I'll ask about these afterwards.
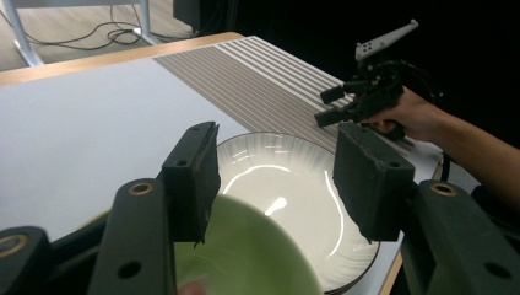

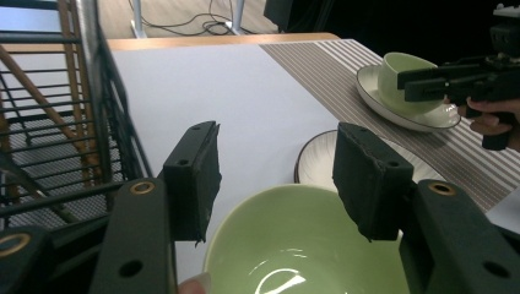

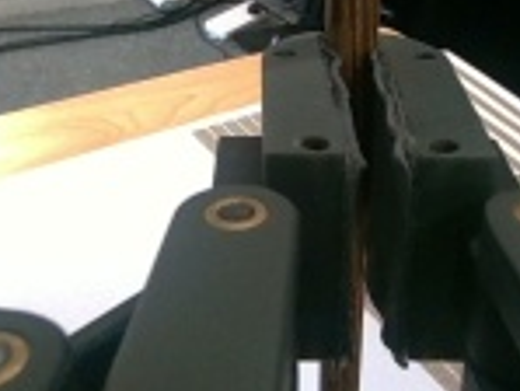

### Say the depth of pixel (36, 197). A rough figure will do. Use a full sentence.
Seen from the camera, pixel (36, 197) lies at a depth of 44 centimetres.

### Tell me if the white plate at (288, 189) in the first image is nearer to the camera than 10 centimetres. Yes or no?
No.

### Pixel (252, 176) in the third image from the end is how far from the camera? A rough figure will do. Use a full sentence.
The image puts pixel (252, 176) in the third image from the end at a depth of 31 centimetres.

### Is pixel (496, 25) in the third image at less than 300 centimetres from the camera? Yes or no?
Yes.

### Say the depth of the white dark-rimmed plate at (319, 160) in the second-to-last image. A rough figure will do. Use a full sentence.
The z-distance from the camera to the white dark-rimmed plate at (319, 160) in the second-to-last image is 30 centimetres.

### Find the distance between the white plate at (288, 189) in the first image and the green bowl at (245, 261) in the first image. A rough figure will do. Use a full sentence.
A string stretched from the white plate at (288, 189) in the first image to the green bowl at (245, 261) in the first image would measure 16 centimetres.

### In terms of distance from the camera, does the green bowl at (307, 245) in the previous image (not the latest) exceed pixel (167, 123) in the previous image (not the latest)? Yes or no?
No.

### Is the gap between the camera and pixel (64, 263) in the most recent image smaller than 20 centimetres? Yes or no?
No.

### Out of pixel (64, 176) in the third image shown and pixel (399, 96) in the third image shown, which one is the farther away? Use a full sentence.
Comparing how far pixel (64, 176) in the third image shown and pixel (399, 96) in the third image shown are from the camera, the farther is pixel (64, 176) in the third image shown.

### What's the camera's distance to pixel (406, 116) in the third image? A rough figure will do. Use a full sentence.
The camera is separated from pixel (406, 116) in the third image by 9 centimetres.

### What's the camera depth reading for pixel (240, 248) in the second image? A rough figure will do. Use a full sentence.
Pixel (240, 248) in the second image sits 17 centimetres from the camera.

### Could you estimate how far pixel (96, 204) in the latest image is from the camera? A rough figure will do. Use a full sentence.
The image puts pixel (96, 204) in the latest image at a depth of 45 centimetres.

